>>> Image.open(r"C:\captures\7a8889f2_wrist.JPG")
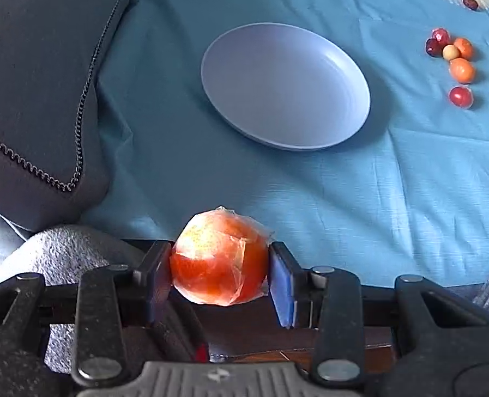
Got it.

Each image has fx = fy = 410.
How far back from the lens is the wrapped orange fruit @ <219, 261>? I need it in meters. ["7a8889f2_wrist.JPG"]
approximately 0.137 m
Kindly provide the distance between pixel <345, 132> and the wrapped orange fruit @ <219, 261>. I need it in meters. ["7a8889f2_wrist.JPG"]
approximately 0.335 m
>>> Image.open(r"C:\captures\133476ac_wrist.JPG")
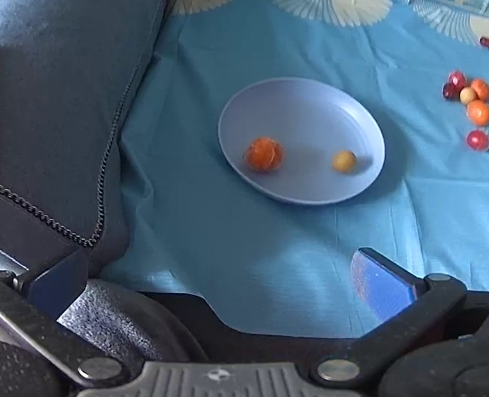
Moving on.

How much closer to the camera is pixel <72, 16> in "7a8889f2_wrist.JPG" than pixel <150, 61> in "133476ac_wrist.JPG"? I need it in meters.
0.232 m
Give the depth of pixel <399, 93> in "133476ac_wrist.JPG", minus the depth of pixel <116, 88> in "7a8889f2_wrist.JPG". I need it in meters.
0.146 m
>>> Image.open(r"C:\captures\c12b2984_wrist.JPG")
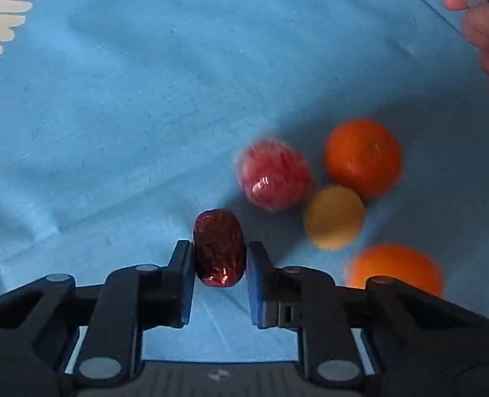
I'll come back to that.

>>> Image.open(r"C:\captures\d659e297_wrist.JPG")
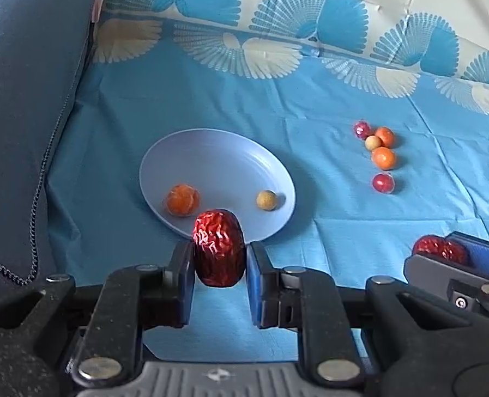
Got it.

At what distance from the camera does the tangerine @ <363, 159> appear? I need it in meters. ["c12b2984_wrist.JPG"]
approximately 0.171 m
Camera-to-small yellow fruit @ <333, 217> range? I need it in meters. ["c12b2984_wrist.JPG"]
approximately 0.168 m
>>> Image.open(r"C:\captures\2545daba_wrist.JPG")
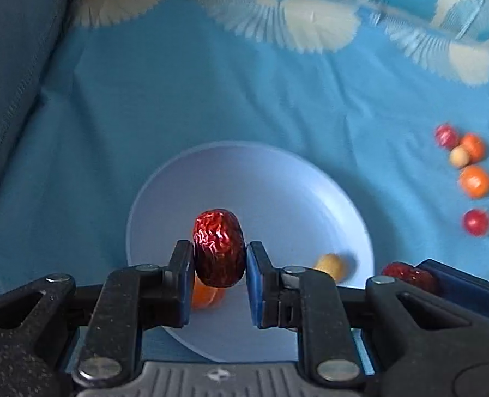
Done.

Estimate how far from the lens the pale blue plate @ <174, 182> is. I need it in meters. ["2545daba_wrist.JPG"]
approximately 0.334 m
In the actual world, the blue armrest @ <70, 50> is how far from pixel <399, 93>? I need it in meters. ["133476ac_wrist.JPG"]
approximately 0.460 m
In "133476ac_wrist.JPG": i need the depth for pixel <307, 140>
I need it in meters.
approximately 0.490 m
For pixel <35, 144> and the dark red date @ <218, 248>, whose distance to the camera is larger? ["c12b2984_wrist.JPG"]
pixel <35, 144>
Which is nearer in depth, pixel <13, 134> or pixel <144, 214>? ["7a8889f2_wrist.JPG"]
pixel <13, 134>
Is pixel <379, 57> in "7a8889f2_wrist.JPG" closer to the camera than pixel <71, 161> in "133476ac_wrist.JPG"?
no
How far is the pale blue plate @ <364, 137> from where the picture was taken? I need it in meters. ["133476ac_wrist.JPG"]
approximately 0.488 m
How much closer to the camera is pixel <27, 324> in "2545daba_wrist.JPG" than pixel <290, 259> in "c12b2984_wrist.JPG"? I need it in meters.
0.104 m
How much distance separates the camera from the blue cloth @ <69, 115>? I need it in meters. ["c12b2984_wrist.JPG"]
approximately 0.200 m
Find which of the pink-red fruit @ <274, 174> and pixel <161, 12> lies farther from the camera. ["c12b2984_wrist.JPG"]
pixel <161, 12>
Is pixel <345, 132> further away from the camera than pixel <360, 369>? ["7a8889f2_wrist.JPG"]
yes
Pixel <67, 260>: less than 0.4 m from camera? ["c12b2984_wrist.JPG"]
yes
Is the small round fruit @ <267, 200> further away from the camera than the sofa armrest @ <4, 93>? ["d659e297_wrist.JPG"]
yes
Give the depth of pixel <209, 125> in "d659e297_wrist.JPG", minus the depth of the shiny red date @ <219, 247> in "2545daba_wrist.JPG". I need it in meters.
0.480 m
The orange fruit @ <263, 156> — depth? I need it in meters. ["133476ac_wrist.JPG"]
approximately 0.439 m
